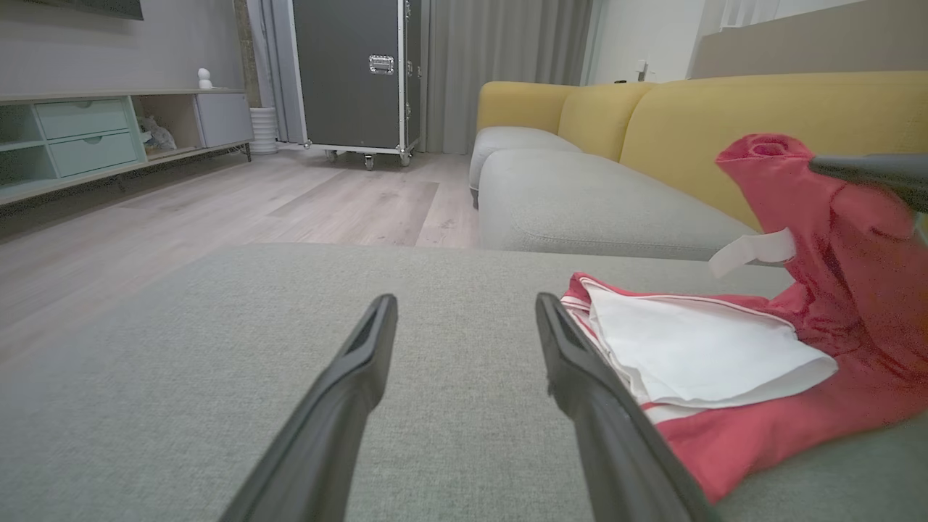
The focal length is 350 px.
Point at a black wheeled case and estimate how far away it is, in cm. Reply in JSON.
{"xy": [355, 72], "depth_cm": 229.9}
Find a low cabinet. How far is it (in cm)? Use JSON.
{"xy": [95, 130], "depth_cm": 147.1}
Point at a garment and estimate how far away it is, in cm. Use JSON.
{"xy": [710, 348], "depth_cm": 24.8}
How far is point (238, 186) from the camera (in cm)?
201.1
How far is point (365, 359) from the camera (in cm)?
7.7
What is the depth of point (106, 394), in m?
0.219
